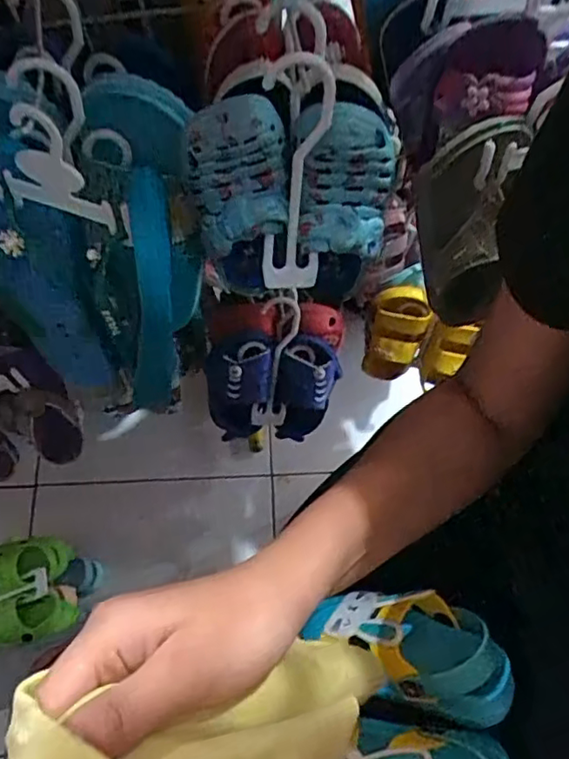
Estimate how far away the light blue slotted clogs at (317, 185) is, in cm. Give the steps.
Endpoints: (317, 50), (317, 301)
Real size ≈ 18.0 cm
Size in the image = 301 - 50 = 251 px
Focal length ≈ 610 px
Depth = focal length · real size / size in the image = 610 · 18.0 / 251 = 43.7 cm
